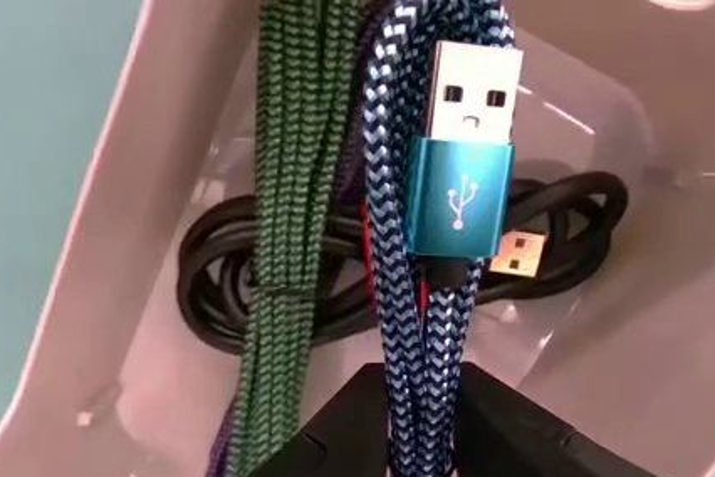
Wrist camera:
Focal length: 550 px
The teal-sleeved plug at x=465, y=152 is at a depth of 8.4 cm.
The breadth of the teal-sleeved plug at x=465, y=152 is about 1.5 cm.
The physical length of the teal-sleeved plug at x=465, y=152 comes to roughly 3.2 cm.
